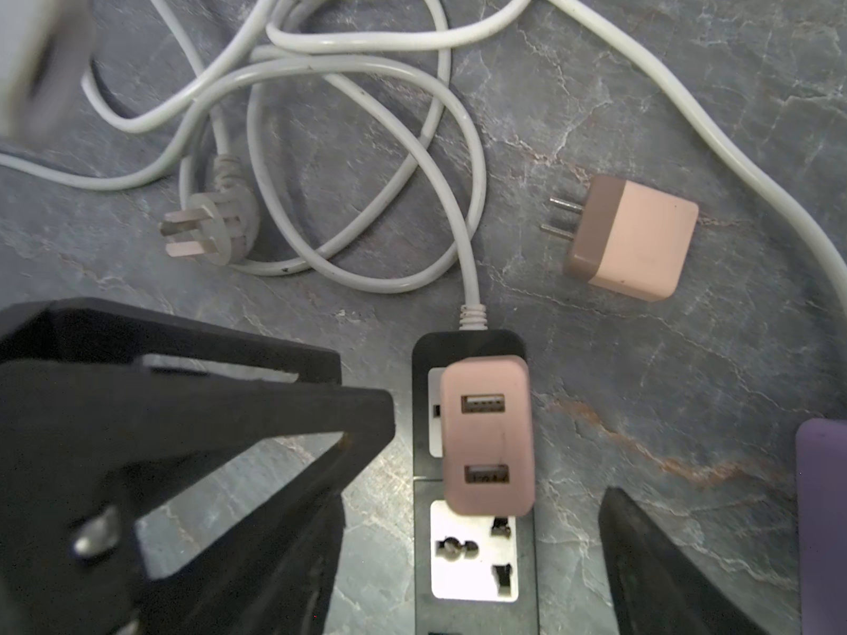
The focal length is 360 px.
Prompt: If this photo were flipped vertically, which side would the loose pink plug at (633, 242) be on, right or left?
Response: right

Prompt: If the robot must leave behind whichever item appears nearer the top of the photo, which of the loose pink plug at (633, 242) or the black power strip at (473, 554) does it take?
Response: the black power strip

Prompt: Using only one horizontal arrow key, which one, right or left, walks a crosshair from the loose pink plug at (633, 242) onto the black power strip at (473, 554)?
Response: left

